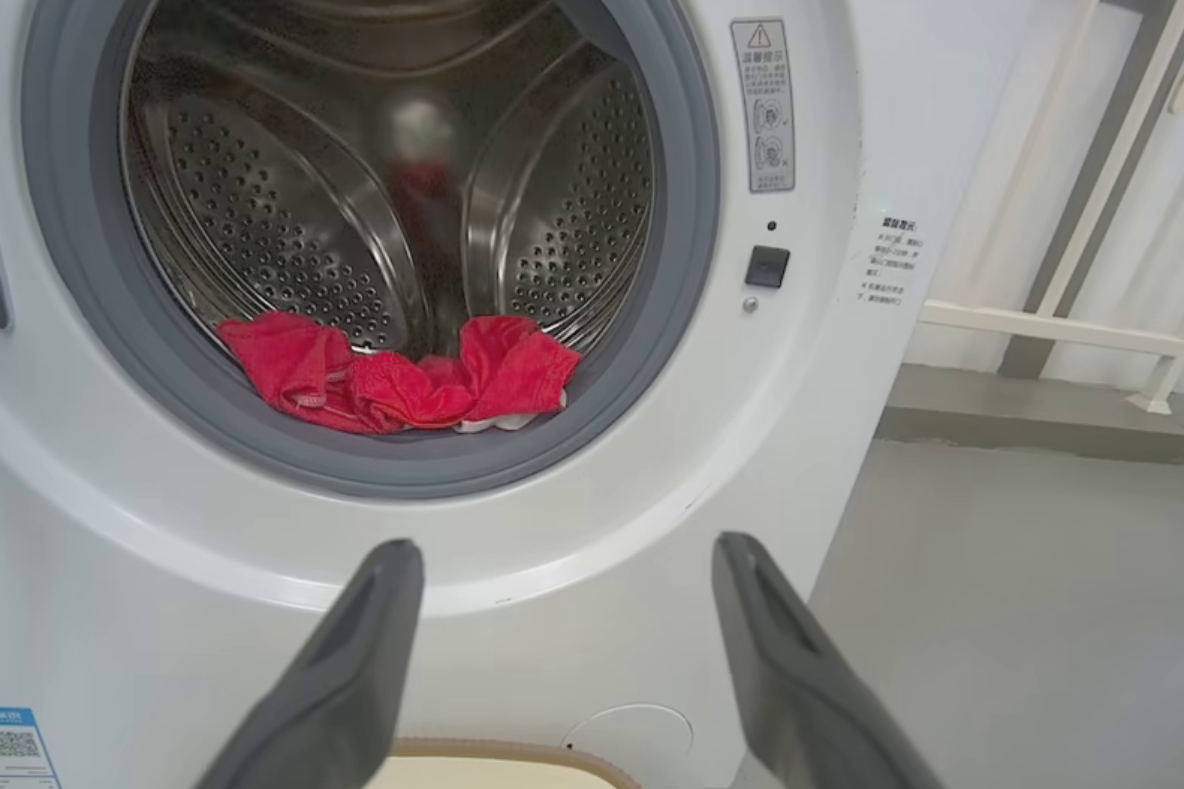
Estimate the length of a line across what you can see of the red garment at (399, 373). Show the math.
Physical size ≈ 21.2 cm
Edges: (246, 371), (568, 377)
Size in pixels = √((568 - 246)² + (377 - 371)²) = 322 px
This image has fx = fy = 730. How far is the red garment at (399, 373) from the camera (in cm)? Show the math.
Depth = focal length × physical size / size in pixels = 730 × 21.2 / 322 = 48.1 cm
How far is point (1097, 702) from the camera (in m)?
0.894
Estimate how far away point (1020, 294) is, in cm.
155.8
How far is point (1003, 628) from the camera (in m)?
0.996
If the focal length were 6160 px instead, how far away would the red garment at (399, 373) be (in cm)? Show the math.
Depth = focal length × physical size / size in pixels = 6160 × 21.2 / 322 = 405.6 cm
